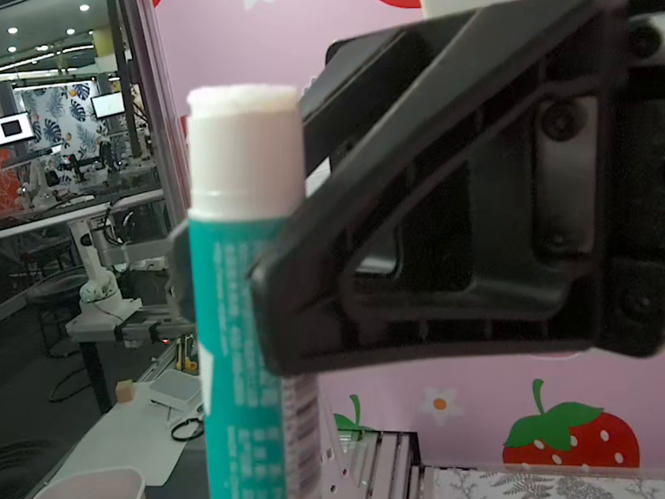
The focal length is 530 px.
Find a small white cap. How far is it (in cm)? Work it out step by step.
Pixel: (245, 119)
Opposite edges: (189, 155), (303, 149)
Size in the image = √((303 − 189)² + (155 − 149)²) = 114 px
True size ≈ 1.7 cm
Distance from the camera = focal length × true size ÷ size in the image = 530 × 1.7 ÷ 114 = 7.9 cm
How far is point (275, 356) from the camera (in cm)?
7.8
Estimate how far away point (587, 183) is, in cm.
10.4
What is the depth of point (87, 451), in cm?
92.9
